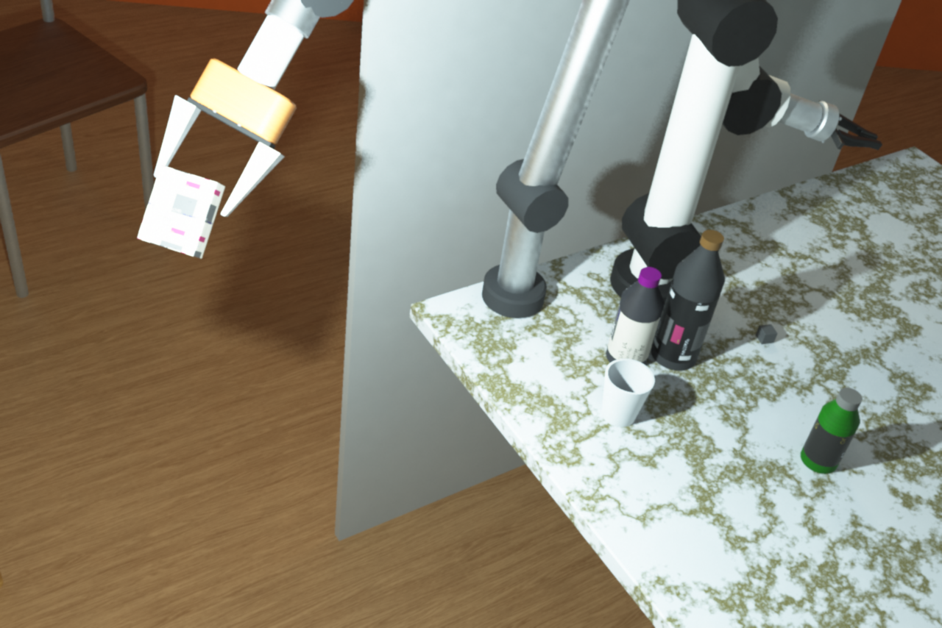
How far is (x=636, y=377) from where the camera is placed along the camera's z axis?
4.959 ft

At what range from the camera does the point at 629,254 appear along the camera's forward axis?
1748 millimetres

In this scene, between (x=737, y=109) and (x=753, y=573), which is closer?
(x=753, y=573)

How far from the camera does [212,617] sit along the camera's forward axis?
2101mm

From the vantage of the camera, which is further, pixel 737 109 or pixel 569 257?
pixel 569 257

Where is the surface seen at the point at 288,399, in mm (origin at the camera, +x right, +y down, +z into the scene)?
(-422, 199, 2540)

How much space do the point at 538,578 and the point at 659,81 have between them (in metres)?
1.03

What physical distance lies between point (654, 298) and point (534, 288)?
21.0 centimetres

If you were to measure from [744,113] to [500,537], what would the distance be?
111.3cm

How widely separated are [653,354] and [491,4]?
22.18 inches

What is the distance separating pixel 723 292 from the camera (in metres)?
1.76

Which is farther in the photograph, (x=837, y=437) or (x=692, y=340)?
(x=692, y=340)

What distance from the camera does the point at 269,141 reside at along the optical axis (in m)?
1.26

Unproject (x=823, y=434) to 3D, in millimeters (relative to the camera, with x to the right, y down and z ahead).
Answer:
(468, 160, 1452)

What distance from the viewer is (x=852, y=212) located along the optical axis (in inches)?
77.72

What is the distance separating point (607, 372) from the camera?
1480 millimetres

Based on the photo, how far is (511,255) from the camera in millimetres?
1601
